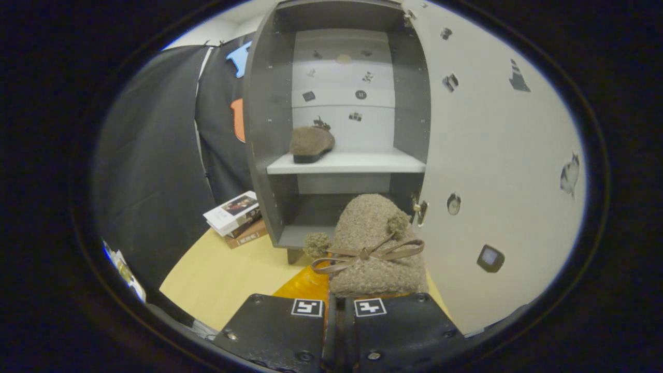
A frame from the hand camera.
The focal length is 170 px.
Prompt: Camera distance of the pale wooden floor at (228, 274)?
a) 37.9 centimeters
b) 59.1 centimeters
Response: a

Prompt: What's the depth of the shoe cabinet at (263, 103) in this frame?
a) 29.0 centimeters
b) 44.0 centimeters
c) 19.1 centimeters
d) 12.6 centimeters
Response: a

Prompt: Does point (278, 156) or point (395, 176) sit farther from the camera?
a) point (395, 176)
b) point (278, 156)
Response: a

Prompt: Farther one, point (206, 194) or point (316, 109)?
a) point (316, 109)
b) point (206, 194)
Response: b

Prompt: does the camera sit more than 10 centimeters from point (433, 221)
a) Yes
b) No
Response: a

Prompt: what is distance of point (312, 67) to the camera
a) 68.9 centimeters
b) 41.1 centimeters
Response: b

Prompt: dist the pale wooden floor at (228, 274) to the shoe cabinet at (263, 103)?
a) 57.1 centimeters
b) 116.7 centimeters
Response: a

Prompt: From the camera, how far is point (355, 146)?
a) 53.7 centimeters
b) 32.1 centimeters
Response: a

